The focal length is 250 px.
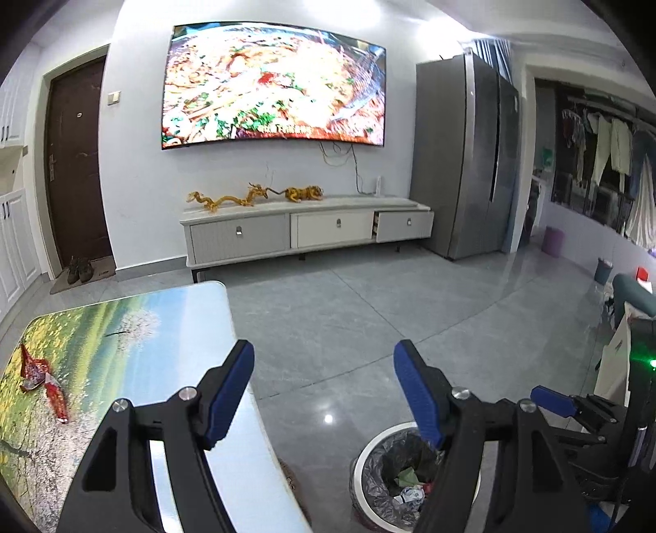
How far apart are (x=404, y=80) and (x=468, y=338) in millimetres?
2049

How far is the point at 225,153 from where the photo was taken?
134.6 centimetres

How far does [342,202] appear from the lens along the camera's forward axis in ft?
5.36

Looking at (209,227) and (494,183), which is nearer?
(209,227)

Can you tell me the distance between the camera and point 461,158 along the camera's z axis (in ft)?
4.99

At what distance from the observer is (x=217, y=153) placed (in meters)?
1.32

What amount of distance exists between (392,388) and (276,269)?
41.70 inches

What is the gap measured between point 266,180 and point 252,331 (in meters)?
1.00

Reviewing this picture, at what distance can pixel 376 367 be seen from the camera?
901mm

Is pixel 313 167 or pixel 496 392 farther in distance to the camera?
pixel 313 167

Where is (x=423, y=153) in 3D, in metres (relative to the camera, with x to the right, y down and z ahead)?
(0.843, -1.046, 1.842)

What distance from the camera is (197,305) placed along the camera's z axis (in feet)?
1.40

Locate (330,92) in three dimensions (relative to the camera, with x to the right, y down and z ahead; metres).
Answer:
(0.038, -1.242, 1.373)

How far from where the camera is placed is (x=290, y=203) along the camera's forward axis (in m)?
1.51

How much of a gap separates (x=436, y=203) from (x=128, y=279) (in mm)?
2423

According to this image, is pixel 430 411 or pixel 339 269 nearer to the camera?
pixel 430 411

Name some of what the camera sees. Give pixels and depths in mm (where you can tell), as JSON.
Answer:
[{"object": "grey fridge", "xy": [468, 155], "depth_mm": 1472}, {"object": "TV cabinet", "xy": [307, 229], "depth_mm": 1539}, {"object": "crumpled red wrapper", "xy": [55, 397]}, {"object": "landscape-printed table", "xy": [135, 327], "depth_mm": 352}, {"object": "large TV", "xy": [274, 81], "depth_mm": 1200}]

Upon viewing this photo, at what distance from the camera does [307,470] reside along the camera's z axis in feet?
1.74
